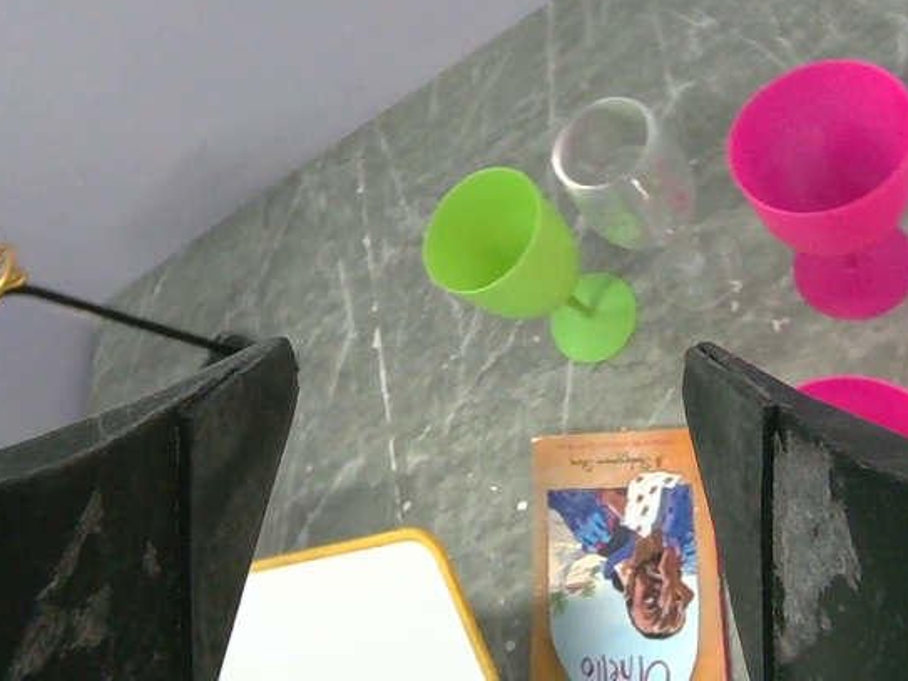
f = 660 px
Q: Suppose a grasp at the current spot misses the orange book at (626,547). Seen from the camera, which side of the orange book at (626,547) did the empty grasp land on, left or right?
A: left
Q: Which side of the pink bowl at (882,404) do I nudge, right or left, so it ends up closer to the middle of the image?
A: right
